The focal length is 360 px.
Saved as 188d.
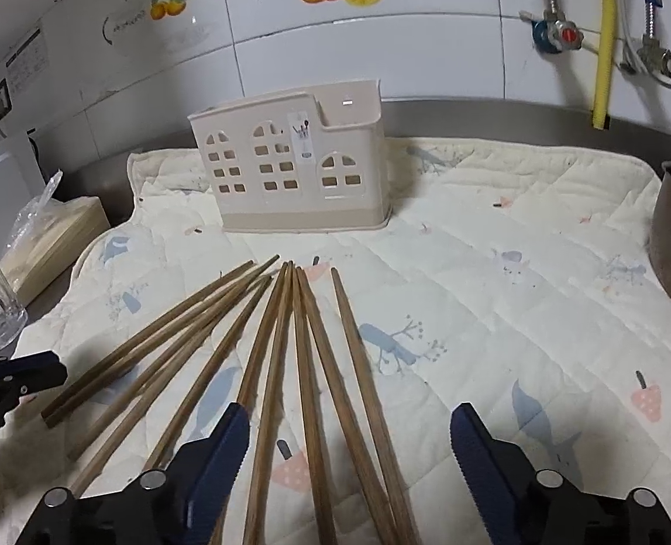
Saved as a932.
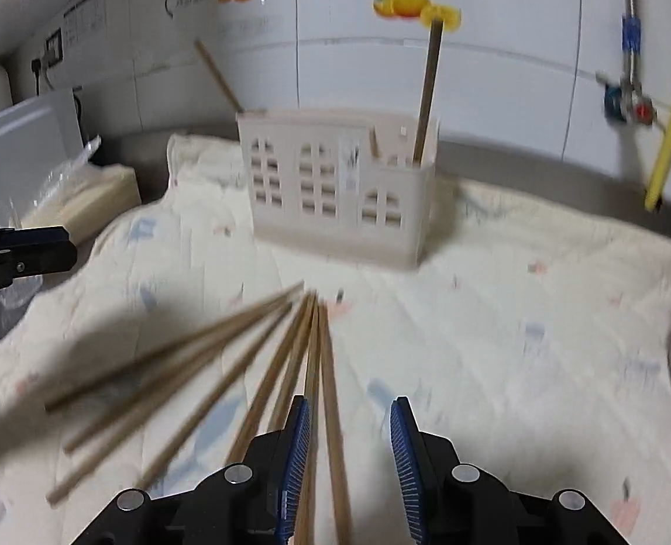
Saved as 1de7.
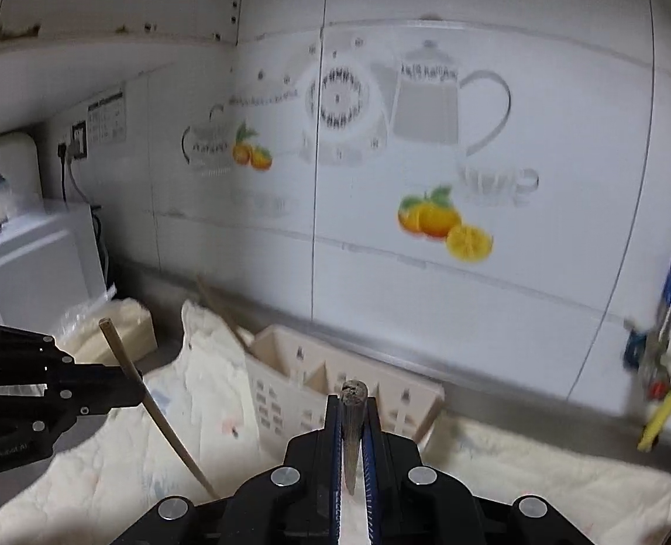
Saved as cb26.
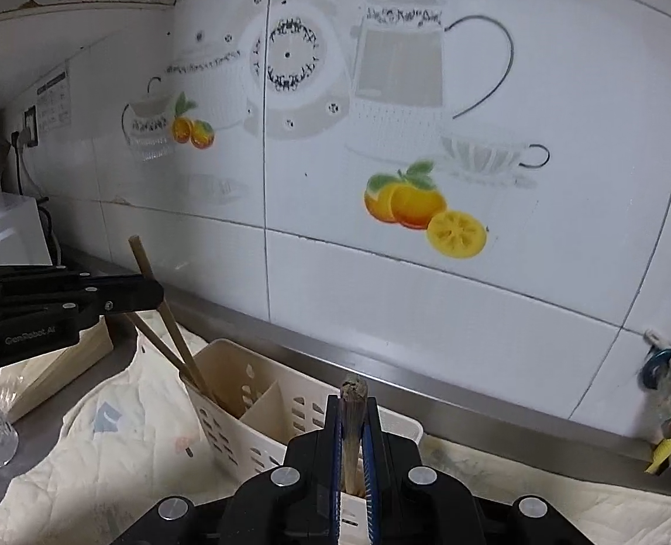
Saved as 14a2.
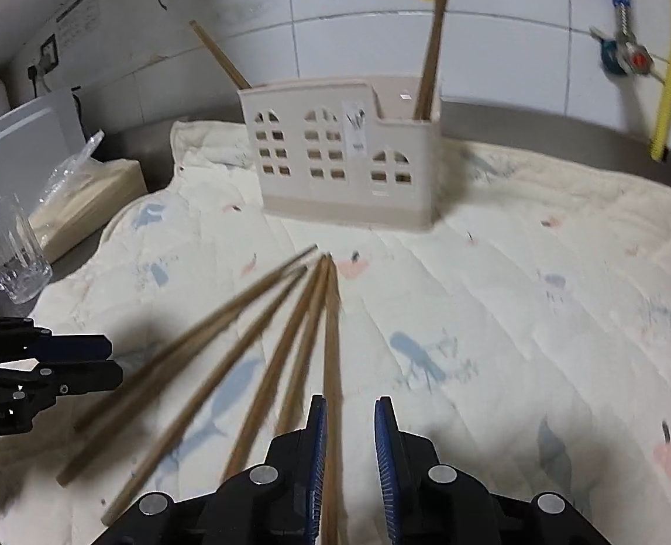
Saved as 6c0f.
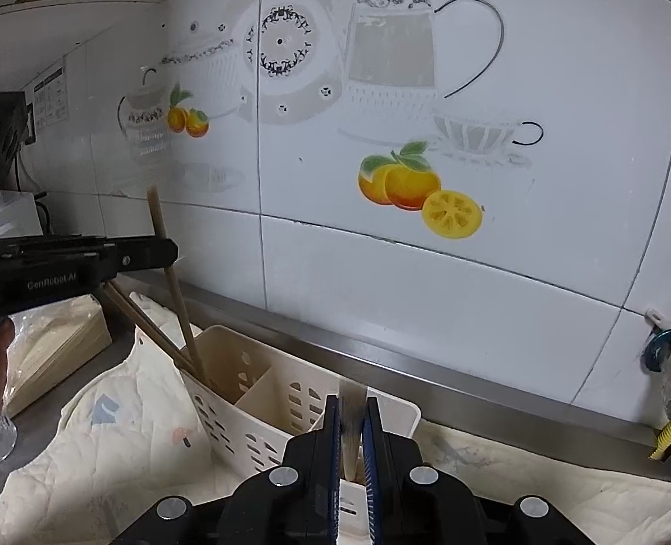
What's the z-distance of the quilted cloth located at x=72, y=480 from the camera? 27 cm
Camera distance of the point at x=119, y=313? 52 cm
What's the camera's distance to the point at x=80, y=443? 32 cm
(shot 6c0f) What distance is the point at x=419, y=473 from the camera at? 7 cm
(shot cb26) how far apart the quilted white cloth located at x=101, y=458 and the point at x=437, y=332 40 cm
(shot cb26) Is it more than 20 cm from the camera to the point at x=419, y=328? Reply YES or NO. YES
